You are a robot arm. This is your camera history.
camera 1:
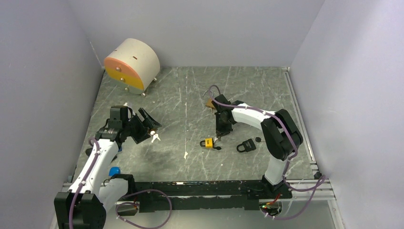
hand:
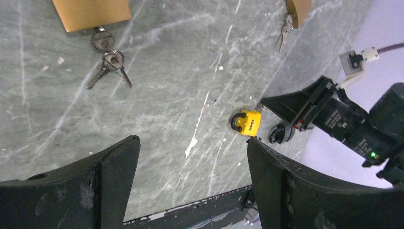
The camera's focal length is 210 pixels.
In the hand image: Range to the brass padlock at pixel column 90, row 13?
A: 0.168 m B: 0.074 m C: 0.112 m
A: 0.168 m
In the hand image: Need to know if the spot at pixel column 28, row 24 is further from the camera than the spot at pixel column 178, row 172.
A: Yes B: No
B: No
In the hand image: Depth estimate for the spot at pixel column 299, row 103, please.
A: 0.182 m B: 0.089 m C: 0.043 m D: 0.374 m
D: 0.374 m
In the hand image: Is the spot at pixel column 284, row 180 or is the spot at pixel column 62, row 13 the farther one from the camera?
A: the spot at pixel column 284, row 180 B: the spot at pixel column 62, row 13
B: the spot at pixel column 62, row 13
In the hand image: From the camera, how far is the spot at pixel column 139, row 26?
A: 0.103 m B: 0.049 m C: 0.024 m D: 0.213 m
D: 0.213 m
